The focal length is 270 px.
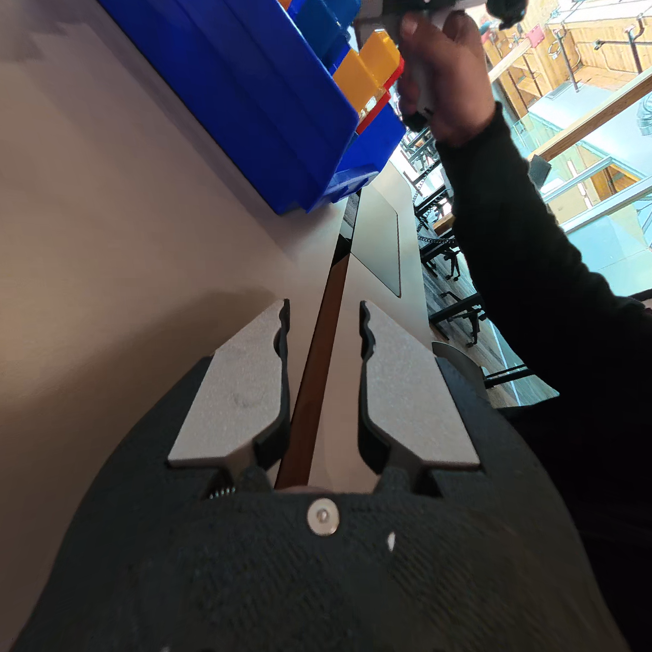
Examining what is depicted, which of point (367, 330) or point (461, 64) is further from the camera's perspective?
point (461, 64)

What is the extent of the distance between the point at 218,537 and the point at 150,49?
325 mm

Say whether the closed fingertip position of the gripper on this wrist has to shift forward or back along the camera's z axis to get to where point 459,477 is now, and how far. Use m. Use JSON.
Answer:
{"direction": "back", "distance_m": 0.093}

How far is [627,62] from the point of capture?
148.21 inches

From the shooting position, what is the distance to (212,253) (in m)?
0.179

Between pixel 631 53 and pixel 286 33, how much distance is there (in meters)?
6.422

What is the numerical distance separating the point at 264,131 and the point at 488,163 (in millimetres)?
267

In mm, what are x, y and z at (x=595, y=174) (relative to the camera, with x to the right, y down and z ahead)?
(4069, -2287, 4126)

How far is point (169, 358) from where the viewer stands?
0.132m

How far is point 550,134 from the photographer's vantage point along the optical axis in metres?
4.370

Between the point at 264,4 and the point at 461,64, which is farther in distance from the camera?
the point at 461,64

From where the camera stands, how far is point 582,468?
1.082 feet

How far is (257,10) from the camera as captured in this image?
0.552 ft

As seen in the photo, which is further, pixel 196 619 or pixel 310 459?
pixel 310 459

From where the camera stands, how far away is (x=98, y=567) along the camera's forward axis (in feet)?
0.153

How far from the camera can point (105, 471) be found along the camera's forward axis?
60mm

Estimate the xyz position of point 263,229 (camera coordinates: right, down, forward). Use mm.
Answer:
(-52, -80, 226)

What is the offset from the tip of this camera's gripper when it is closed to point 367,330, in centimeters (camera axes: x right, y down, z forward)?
(1.7, 1.6, -4.5)

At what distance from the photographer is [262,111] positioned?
201mm

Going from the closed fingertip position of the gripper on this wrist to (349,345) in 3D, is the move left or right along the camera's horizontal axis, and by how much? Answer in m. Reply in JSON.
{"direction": "right", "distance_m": 0.020}

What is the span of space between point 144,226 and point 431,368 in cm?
16.6

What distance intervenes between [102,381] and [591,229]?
5.540 metres

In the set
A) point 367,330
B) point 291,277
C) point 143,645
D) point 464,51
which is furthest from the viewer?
point 464,51

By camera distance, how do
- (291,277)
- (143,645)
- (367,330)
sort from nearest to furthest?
(143,645), (367,330), (291,277)

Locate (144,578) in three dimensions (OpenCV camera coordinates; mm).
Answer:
(-28, 39, 43)

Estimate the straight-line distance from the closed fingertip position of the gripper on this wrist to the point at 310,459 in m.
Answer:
0.095

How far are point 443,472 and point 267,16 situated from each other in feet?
0.834
